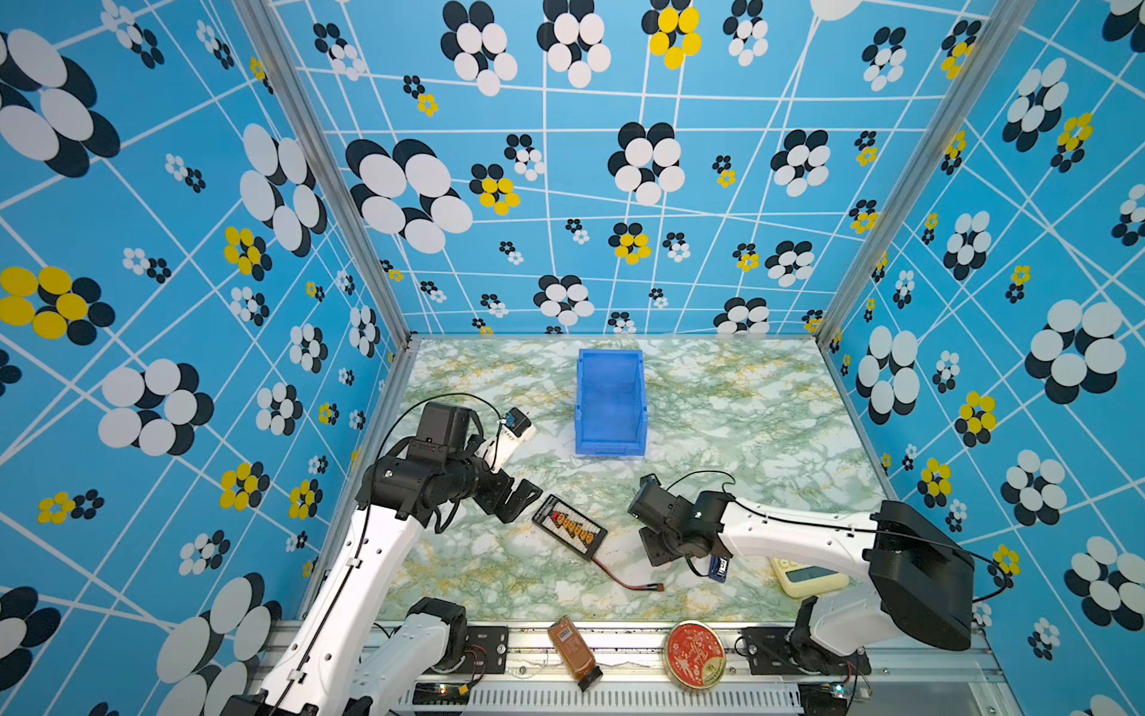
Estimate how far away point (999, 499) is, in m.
0.738
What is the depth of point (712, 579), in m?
0.823
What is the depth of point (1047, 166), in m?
0.653
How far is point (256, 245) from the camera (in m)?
0.727
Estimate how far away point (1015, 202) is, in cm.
70.6
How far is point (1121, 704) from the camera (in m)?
0.570
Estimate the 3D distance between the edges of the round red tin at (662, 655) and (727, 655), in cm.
10.5
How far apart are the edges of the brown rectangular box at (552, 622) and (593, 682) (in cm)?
10.8
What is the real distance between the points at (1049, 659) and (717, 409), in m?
0.654
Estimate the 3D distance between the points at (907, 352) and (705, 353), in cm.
44.4
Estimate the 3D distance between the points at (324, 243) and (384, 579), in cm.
75.4
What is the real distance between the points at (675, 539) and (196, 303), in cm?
77.6
